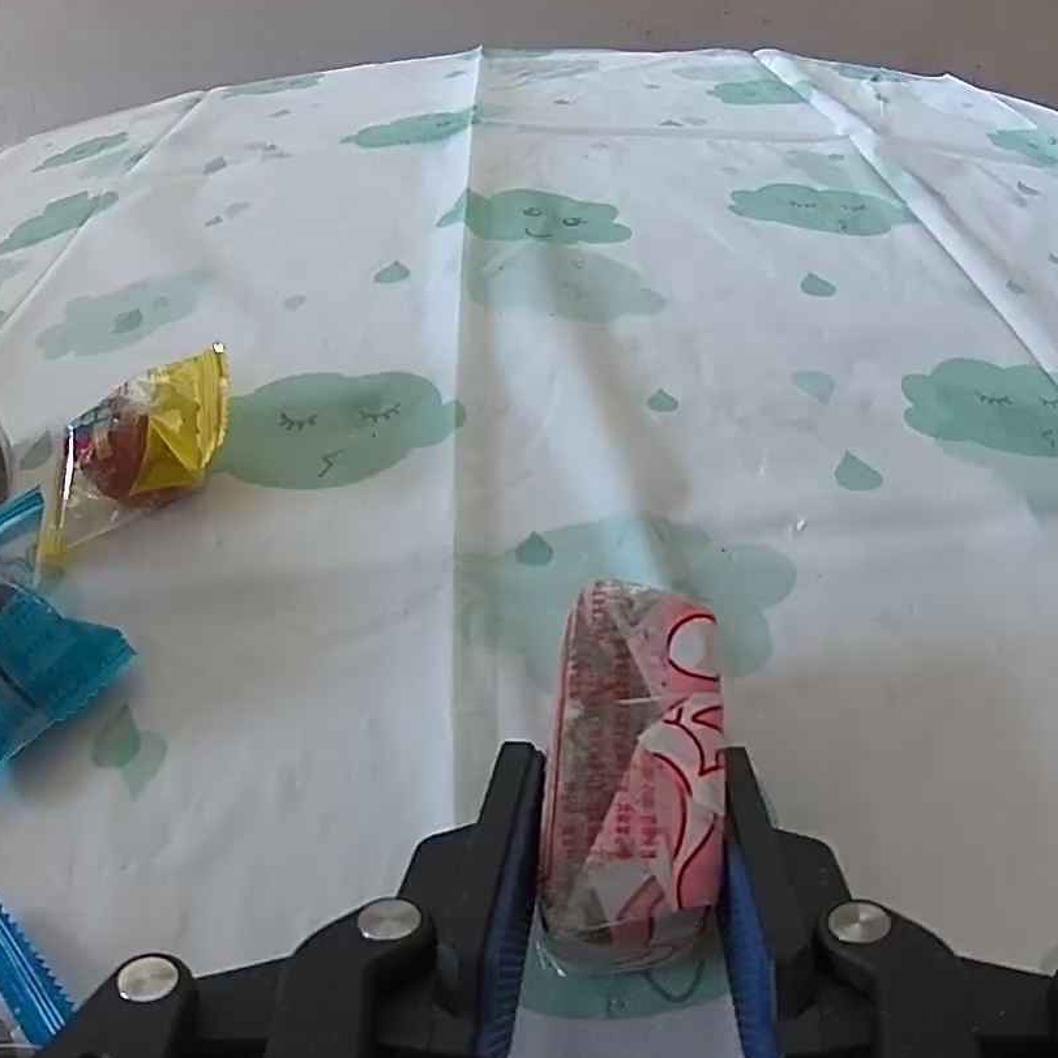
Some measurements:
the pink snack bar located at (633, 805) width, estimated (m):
0.02
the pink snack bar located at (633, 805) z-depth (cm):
10
